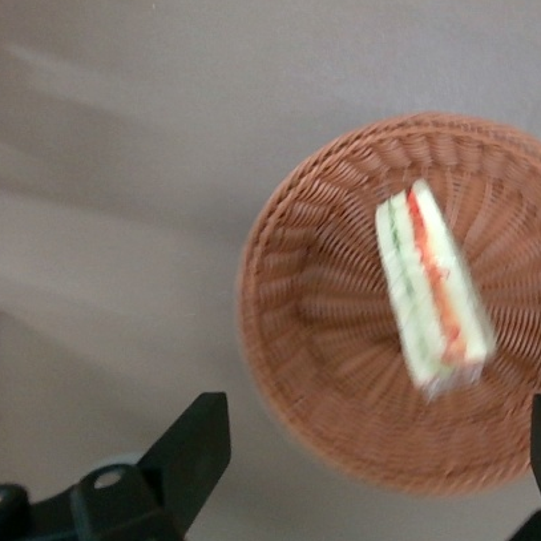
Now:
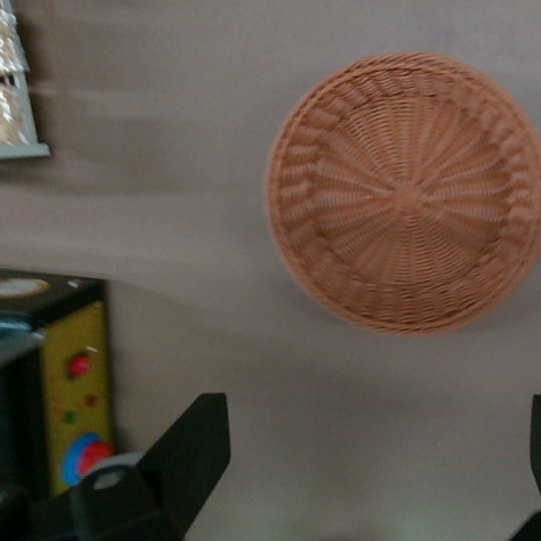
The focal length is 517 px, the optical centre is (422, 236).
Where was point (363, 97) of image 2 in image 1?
[407, 160]
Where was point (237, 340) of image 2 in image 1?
[151, 430]
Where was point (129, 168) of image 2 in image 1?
[64, 169]
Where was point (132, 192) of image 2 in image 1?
[58, 201]
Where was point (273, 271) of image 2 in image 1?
[224, 351]
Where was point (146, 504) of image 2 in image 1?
on the gripper
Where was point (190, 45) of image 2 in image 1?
[193, 32]
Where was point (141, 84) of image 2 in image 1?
[111, 64]
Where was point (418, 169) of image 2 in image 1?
hidden
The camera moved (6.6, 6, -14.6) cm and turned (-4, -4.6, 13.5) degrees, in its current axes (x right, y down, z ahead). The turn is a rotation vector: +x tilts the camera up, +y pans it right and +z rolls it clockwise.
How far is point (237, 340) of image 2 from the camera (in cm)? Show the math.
In image 1: (151, 430)
Lens distortion: small
Corrected for the turn = (151, 430) rotated by (4, 4.6, -13.5) degrees = (253, 434)
Parallax in y = 434 - 340 = 94 px
Pixels from centre = 434 - 236 = 198 px
Depth = (focal length · move down - pixels from centre · move ahead) / parallax = (517 · 6 - 198 · (-14.6)) / 94 = (3102 - (-2890.8)) / 94 = 5992.8 / 94 = 63.8 cm
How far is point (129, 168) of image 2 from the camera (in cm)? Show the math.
In image 1: (64, 169)
Lens distortion: small
Corrected for the turn = (64, 169) rotated by (4, 4.6, -13.5) degrees = (111, 214)
Parallax in y = 214 - 168 = 46 px
Pixels from centre = 214 - 236 = -22 px
Depth = (focal length · move down - pixels from centre · move ahead) / parallax = (517 · 6 - (-22) · (-14.6)) / 46 = (3102 - 321.2) / 46 = 2780.8 / 46 = 60.5 cm
